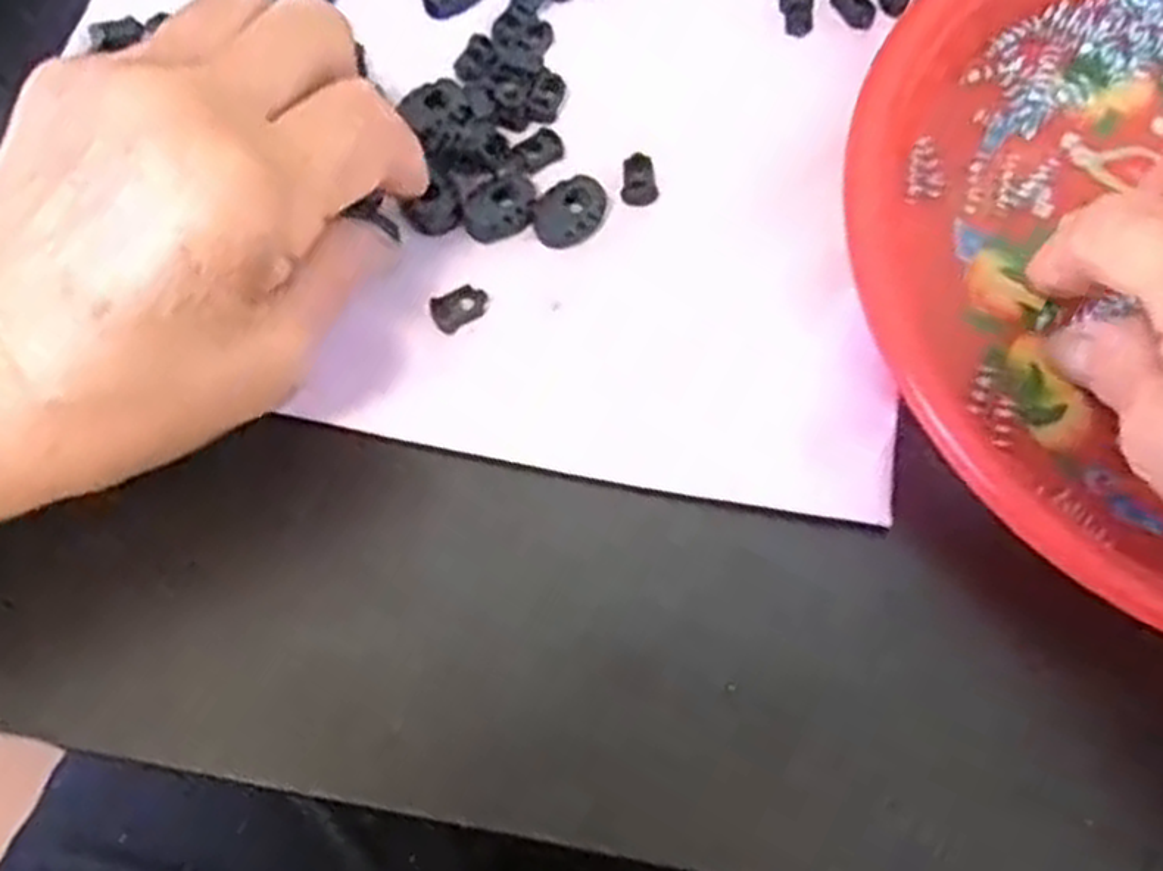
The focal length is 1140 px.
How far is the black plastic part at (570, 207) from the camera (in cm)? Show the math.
Endpoints: (532, 211), (606, 210)
Real size ≈ 2.1 cm
Size in pixels = sqrt((606 - 532)^2 + (211 - 210)^2) = 74 px
Distance from the camera = focal length * real size / size in pixels = 1140 * 2.1 / 74 = 32.4 cm
